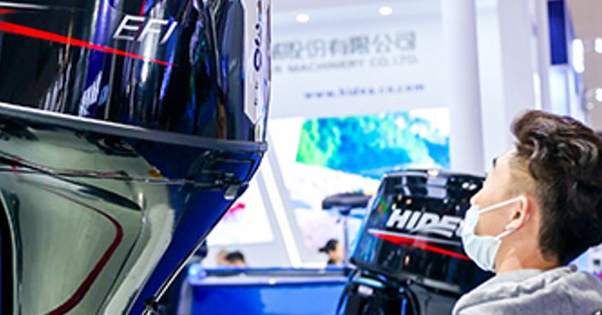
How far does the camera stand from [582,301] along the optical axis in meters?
1.29

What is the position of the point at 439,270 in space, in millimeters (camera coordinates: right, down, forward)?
(335, 273, 2704)

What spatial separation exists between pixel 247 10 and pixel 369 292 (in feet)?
5.07

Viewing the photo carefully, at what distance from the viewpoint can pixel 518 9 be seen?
10.4 meters

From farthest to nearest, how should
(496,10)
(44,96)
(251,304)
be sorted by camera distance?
(496,10)
(251,304)
(44,96)

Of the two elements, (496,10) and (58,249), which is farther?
(496,10)

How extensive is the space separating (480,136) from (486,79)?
20.3ft

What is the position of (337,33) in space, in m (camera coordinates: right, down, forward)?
(0.38, -1.31, 11.75)

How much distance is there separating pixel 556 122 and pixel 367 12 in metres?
10.0

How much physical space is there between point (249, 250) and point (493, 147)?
3068 millimetres

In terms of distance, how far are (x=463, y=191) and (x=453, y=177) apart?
6 centimetres

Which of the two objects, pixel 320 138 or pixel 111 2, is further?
pixel 320 138

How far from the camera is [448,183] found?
280cm

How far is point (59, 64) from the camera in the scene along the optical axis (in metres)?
1.29

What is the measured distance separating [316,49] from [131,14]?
416 inches

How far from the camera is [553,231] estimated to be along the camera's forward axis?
1388 millimetres

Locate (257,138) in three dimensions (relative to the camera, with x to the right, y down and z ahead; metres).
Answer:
(-0.06, -0.02, 1.47)

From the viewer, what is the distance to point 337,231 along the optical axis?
12633 mm

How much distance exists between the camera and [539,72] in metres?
11.6

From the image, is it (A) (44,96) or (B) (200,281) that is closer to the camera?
(A) (44,96)

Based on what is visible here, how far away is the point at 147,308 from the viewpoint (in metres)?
1.46

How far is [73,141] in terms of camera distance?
4.23 feet

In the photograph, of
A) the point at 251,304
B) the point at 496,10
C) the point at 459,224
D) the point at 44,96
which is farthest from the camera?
the point at 496,10
